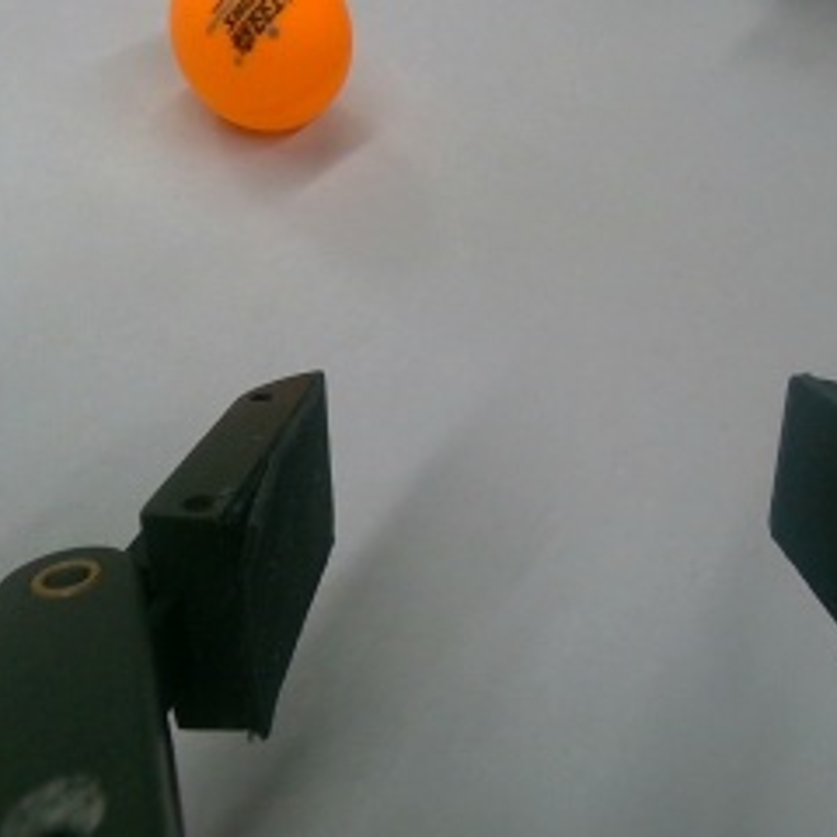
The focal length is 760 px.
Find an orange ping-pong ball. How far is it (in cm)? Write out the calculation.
Position in the image: (263, 50)
Opposite edges: (179, 66), (347, 66)
Apparent size = 347 - 179 = 168 px
Physical size ≈ 3.6 cm
Distance = focal length × physical size / apparent size = 760 × 3.6 / 168 = 16.3 cm
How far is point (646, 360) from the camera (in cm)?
17.6
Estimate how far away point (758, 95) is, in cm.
24.6
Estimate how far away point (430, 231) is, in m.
0.180
